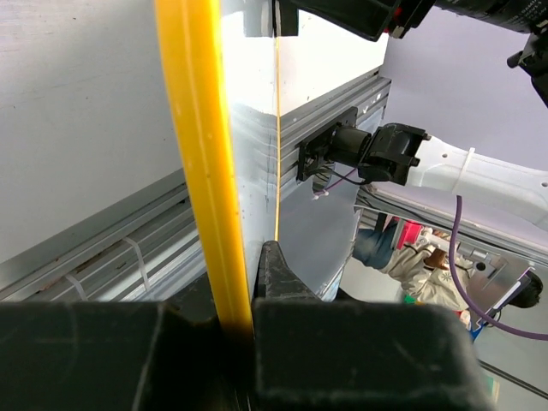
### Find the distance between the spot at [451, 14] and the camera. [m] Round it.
Close to 0.62 m.

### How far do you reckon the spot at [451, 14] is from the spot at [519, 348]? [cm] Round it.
Somewhere around 267 cm.

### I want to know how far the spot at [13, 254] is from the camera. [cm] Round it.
Maybe 21 cm.

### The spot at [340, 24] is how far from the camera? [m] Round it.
Depth: 0.25 m.

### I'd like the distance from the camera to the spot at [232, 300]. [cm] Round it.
Roughly 6 cm.

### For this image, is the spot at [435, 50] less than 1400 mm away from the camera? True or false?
True.

